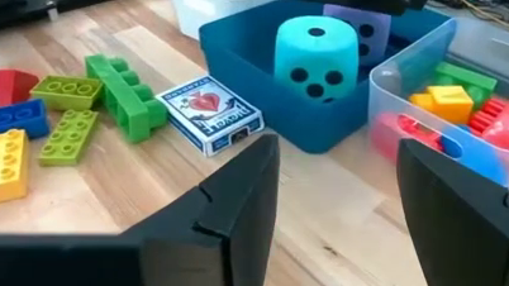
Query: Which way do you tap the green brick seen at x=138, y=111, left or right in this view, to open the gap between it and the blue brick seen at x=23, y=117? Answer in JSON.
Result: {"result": "right"}
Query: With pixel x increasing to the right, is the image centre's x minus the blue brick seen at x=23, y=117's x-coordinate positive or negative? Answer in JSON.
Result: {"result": "positive"}
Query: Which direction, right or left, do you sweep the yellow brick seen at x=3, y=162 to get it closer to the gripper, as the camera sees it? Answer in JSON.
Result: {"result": "right"}
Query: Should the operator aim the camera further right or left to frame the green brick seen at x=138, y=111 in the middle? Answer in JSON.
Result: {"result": "left"}
